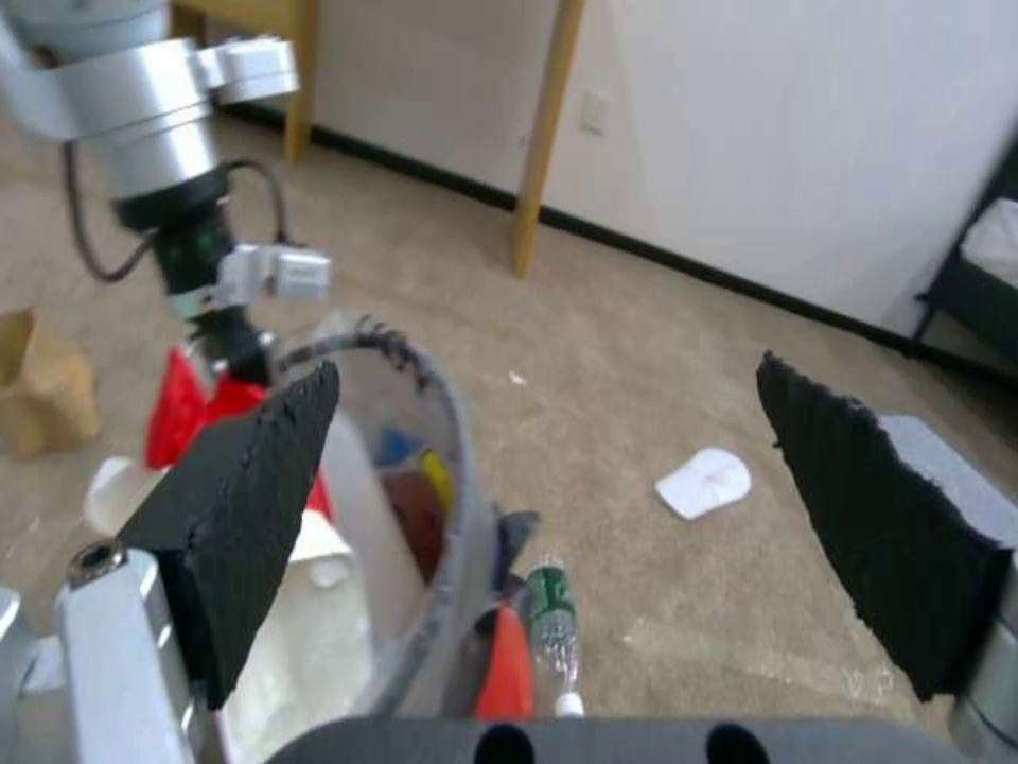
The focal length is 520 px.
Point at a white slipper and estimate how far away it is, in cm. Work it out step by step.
Location: (712, 481)
Edge pixels: (692, 460), (716, 508)
Apparent span = √((716 − 692)² + (508 − 460)²) = 54 px
True span ≈ 10.1 cm
Depth = focal length × true span ÷ apparent span = 520 × 10.1 ÷ 54 = 97.3 cm
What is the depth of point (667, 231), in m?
1.94
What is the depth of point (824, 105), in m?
1.80
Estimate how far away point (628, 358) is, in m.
1.34
